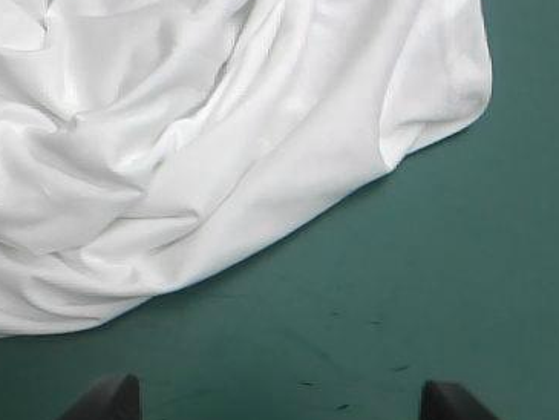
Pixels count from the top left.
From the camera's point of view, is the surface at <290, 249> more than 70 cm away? Nope
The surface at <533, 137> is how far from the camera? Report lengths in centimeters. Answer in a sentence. From where the picture was taken, the surface at <533, 137> is about 37.9 cm away.
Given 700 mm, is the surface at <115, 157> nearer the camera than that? Yep
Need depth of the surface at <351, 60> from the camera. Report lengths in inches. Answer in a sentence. In this image, the depth of the surface at <351, 60> is roughly 15.0 in.
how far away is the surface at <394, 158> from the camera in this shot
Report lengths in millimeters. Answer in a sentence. The surface at <394, 158> sits 366 mm from the camera.
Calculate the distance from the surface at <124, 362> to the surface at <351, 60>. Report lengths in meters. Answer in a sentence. The Euclidean distance from the surface at <124, 362> to the surface at <351, 60> measures 0.183 m.
